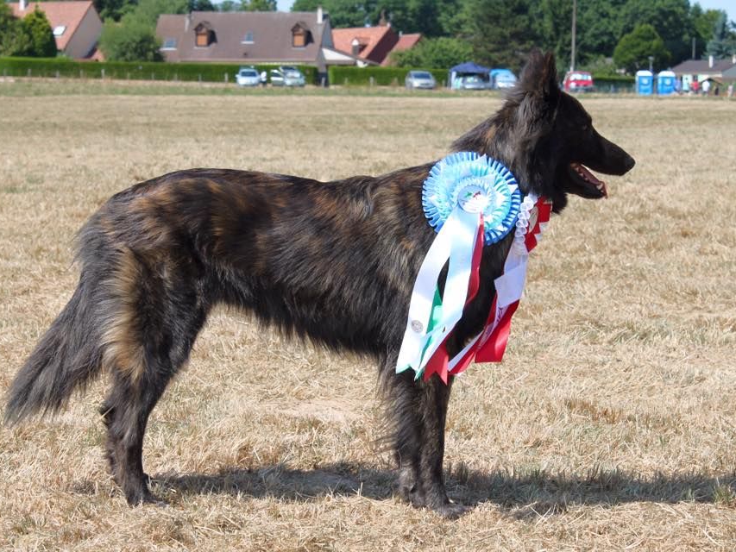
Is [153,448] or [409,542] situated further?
[153,448]

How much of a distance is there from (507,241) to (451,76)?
69.5m

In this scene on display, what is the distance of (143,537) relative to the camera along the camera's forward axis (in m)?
3.88

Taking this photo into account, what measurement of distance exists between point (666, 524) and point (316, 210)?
2.03 metres

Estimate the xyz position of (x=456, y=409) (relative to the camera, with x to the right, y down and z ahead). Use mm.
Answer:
(508, 762, 5515)

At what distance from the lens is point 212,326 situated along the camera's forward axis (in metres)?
7.02

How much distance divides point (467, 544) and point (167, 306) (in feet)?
5.22

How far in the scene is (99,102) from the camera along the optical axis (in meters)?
36.7

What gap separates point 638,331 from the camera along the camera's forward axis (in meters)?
6.97

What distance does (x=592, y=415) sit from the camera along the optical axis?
5453 mm

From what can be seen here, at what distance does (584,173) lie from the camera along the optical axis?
14.4ft

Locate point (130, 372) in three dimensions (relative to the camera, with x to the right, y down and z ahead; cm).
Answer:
(-100, 41, 408)

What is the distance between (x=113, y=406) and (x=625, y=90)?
249 feet

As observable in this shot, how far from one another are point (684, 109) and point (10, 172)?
31783 millimetres

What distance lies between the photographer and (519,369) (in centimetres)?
622

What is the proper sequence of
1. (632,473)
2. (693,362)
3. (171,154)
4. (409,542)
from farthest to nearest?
(171,154) → (693,362) → (632,473) → (409,542)

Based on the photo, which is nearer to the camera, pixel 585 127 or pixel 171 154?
pixel 585 127

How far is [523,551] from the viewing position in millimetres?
3891

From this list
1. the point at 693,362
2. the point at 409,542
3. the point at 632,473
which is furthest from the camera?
the point at 693,362

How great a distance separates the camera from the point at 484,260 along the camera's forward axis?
167 inches

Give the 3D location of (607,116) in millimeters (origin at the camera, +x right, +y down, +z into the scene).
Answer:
(8054, -5364, 32457)

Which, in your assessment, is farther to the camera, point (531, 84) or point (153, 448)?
point (153, 448)

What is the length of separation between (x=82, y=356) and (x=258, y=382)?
1.93 metres
